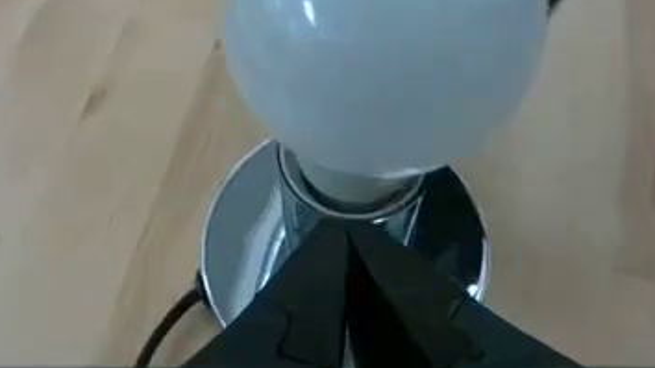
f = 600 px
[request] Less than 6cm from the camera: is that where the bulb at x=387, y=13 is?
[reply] No
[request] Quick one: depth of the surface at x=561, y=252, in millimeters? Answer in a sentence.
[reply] Looking through the camera, the surface at x=561, y=252 is about 223mm away.
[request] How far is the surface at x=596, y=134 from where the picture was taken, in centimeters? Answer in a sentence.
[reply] The camera is separated from the surface at x=596, y=134 by 24.5cm.
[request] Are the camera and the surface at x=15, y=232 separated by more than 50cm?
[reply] No
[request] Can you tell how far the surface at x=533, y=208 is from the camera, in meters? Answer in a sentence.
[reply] The range from the camera to the surface at x=533, y=208 is 0.230m.
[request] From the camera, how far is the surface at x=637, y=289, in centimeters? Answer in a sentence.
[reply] Relative to the camera, the surface at x=637, y=289 sits at a depth of 21.7cm.
